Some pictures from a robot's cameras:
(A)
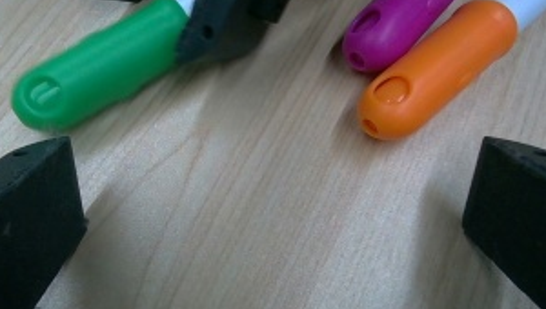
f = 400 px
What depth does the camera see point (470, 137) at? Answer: 0.110m
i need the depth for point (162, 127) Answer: 0.103m
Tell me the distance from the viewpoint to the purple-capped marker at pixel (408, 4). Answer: 0.105m
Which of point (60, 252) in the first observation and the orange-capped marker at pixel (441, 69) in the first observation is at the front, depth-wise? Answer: point (60, 252) in the first observation
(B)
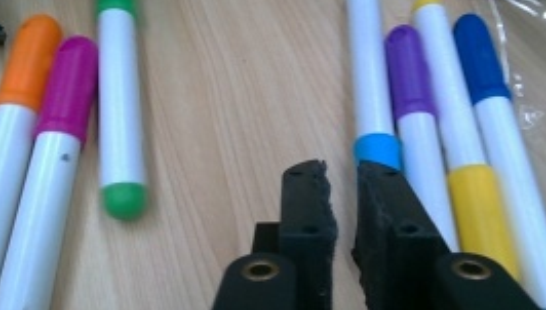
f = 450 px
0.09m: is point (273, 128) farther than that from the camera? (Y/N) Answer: Y
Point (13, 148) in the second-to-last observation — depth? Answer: 0.098m
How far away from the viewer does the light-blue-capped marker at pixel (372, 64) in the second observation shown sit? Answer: 0.179m
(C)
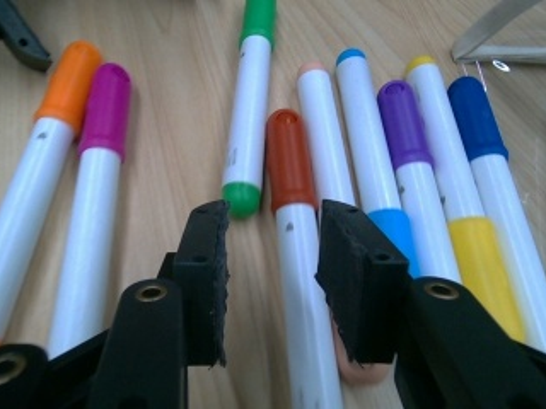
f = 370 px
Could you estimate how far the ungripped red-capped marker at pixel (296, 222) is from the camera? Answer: 0.130m
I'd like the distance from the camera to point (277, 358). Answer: 0.123m
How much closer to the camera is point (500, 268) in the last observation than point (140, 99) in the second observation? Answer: 0.052m
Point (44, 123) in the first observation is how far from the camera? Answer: 0.089m
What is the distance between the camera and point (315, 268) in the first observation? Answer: 0.092m
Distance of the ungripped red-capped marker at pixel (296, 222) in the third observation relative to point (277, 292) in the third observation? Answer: 0.026m
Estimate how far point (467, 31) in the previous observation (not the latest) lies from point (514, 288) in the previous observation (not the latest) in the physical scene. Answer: 0.152m
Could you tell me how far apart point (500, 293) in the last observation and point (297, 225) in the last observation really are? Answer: 0.071m
